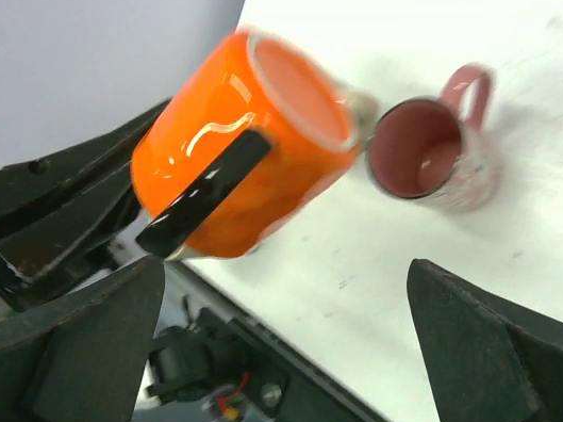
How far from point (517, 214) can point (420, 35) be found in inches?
9.19

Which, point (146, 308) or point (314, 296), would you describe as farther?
point (314, 296)

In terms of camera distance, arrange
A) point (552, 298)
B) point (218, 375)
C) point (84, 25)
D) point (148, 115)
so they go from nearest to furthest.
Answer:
point (148, 115) < point (552, 298) < point (218, 375) < point (84, 25)

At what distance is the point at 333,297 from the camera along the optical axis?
0.519 metres

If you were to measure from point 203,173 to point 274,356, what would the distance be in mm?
455

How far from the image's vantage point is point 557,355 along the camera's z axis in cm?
6.5

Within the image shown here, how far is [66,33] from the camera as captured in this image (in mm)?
580

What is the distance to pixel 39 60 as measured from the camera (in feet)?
1.870

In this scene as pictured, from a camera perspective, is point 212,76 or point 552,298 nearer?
point 212,76

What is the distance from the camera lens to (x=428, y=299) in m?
0.125

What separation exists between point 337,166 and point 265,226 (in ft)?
0.146

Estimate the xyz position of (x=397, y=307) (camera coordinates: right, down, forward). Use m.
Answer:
(0.129, 0.107, 0.462)

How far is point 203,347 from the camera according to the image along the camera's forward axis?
0.545 meters

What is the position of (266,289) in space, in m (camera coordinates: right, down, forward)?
(-0.021, 0.111, 0.596)

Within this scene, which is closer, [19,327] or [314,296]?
[19,327]

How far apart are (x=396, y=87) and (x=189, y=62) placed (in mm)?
384

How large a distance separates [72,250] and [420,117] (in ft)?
0.990

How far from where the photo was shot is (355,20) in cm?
54.3

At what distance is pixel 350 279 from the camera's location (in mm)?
507

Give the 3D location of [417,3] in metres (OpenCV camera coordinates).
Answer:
(0.160, -0.244, 0.486)

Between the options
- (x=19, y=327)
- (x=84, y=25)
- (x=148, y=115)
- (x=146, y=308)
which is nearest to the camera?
(x=19, y=327)

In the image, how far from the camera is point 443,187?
12.90 inches

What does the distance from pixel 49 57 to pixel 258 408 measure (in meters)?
0.558
